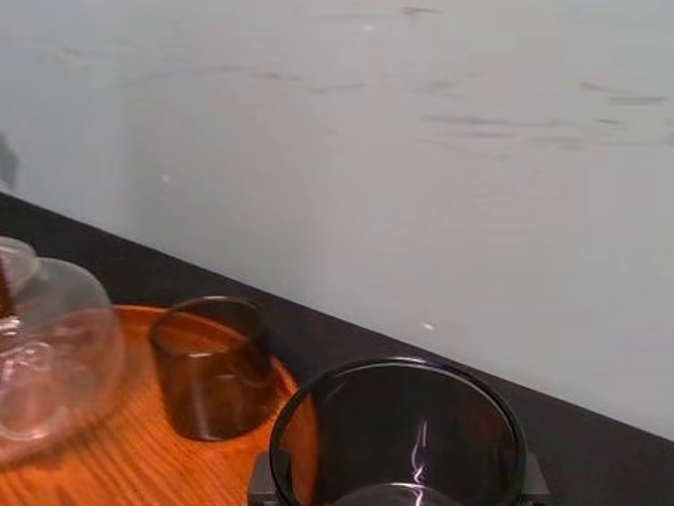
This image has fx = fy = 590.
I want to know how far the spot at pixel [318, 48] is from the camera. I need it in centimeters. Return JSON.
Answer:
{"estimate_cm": 42.2}
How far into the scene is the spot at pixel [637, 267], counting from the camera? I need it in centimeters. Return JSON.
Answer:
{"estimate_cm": 32.1}
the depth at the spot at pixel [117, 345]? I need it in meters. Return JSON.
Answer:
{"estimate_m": 0.374}
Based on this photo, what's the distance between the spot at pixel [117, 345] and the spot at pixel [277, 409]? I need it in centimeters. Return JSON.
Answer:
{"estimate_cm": 10.8}
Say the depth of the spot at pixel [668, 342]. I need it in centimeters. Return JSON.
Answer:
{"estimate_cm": 32.1}
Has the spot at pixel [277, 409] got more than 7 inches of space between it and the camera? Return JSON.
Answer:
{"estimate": true}
